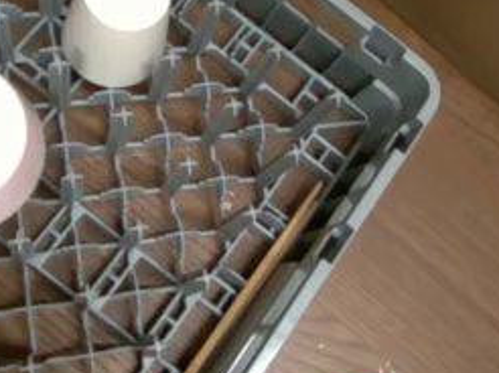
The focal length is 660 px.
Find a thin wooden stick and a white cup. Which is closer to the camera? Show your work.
Thin wooden stick: pixel (248, 294), depth ≈ 48.6 cm
White cup: pixel (116, 21), depth ≈ 41.7 cm
Comparison: 41.7 < 48.6
Closer: white cup
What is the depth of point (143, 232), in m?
0.49
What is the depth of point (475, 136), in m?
0.59
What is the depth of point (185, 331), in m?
0.48
